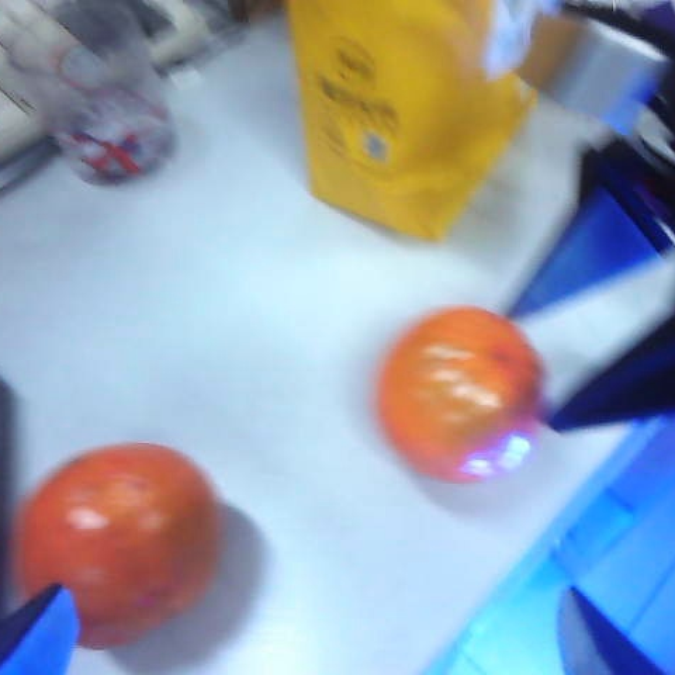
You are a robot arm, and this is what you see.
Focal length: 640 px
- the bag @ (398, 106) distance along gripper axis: 10.3 in
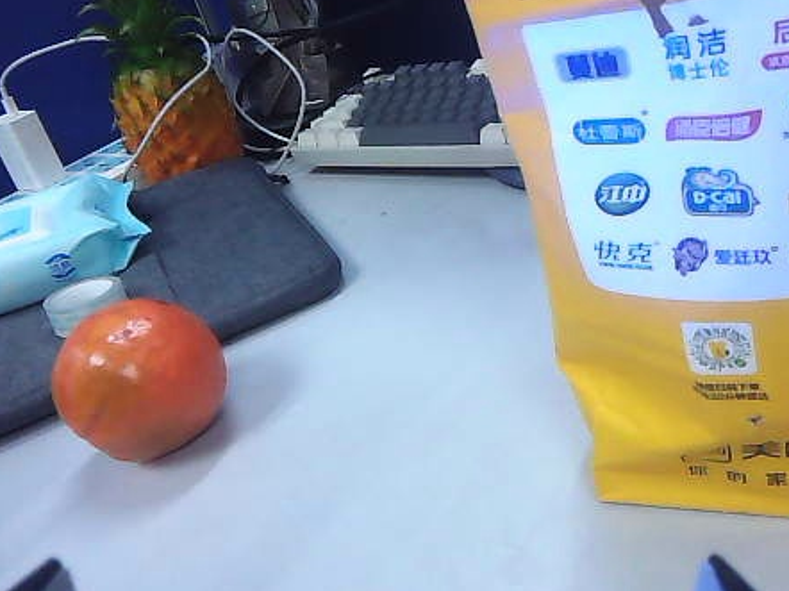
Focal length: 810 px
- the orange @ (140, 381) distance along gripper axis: 8.8 in
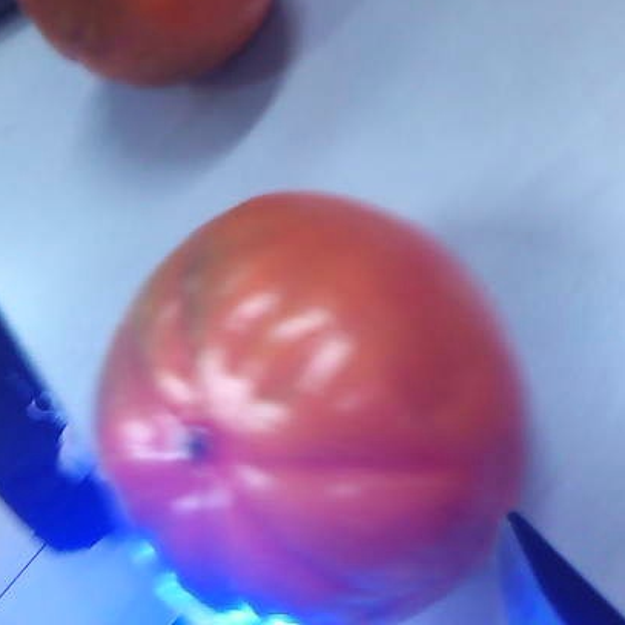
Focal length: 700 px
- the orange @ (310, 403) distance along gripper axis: 0.6 in
